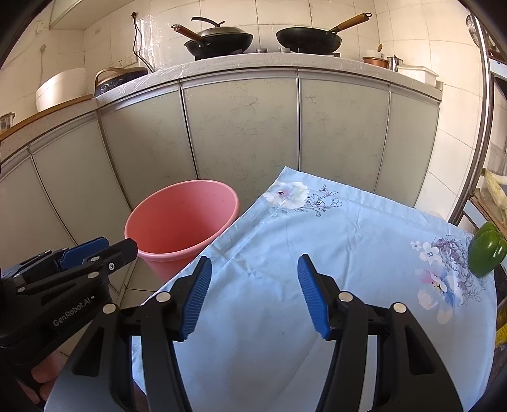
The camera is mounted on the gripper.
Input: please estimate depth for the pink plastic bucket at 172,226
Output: Approximately 434 mm.
